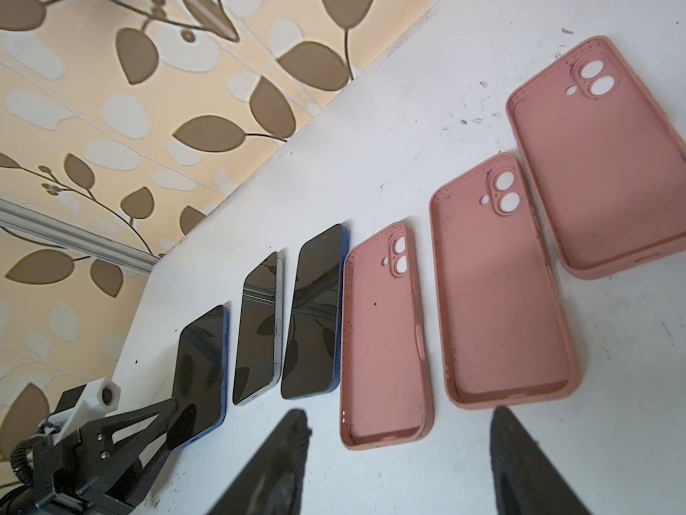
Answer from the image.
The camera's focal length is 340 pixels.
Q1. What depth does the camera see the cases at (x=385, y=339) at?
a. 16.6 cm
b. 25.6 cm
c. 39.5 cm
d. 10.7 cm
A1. b

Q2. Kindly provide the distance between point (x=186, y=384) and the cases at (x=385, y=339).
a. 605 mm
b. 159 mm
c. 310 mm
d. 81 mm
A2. c

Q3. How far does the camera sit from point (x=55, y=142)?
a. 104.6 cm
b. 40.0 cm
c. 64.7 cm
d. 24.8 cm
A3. c

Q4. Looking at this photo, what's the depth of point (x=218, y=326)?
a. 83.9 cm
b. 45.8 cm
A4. b

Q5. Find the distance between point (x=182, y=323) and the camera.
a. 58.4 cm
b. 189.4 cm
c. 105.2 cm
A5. a

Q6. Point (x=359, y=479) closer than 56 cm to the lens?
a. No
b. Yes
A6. b

